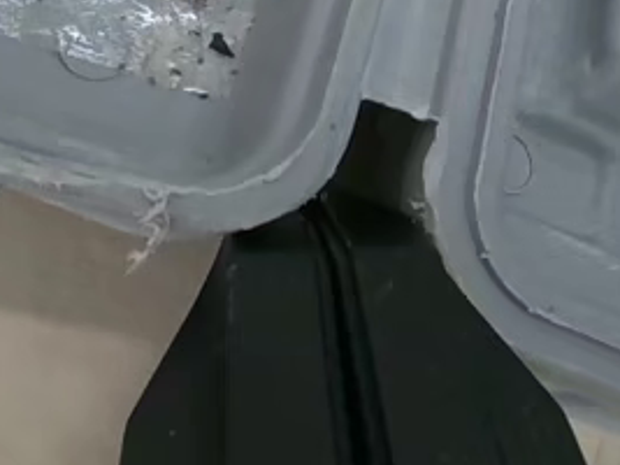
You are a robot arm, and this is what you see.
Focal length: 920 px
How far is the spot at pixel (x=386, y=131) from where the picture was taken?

That's 91 mm.

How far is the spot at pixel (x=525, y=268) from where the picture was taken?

That's 91 mm.

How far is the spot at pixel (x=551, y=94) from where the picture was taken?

That's 113 mm.

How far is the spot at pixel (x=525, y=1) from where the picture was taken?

That's 95 mm.

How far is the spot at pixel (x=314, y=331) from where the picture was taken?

That's 70 mm.

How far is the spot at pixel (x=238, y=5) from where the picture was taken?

That's 102 mm.

